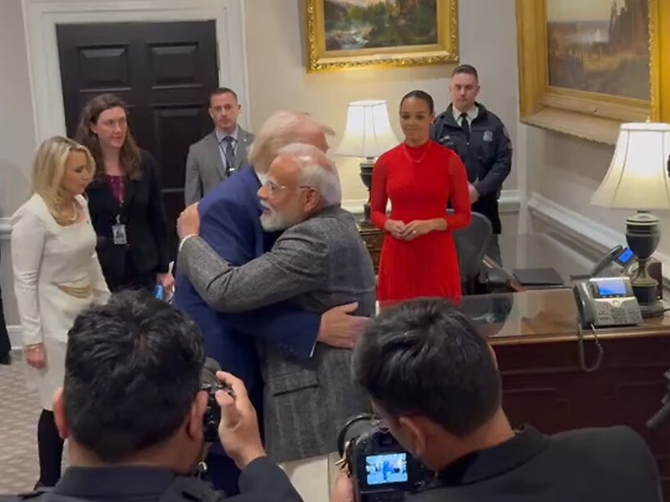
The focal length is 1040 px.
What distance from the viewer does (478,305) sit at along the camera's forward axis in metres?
4.34

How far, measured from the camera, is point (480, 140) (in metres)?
6.24

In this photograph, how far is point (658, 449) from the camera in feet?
13.1

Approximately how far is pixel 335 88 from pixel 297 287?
14.1 feet

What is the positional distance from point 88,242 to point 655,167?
2150 millimetres

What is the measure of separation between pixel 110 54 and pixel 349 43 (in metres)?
1.51

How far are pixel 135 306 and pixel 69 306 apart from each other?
2.40m

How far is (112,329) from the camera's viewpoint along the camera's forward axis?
157cm

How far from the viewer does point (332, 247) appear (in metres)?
2.61

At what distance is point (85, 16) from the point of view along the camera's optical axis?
21.2ft

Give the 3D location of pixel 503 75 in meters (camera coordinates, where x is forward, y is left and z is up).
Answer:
(6.81, -1.10, 1.15)

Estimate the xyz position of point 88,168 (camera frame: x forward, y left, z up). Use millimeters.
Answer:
(3991, 941, 317)

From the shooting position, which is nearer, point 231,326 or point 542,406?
point 231,326

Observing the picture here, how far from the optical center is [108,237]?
491 cm

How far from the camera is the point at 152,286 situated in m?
5.04

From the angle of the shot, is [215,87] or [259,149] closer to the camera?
[259,149]

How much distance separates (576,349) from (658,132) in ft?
2.83

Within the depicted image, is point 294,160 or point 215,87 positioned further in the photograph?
point 215,87

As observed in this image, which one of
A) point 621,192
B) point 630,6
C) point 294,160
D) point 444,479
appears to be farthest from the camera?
point 630,6

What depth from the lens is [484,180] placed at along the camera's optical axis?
6215mm

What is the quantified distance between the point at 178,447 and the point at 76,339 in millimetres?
224

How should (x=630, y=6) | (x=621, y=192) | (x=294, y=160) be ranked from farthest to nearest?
(x=630, y=6) > (x=621, y=192) > (x=294, y=160)

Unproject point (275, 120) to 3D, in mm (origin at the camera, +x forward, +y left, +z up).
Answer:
(2850, 162, 355)
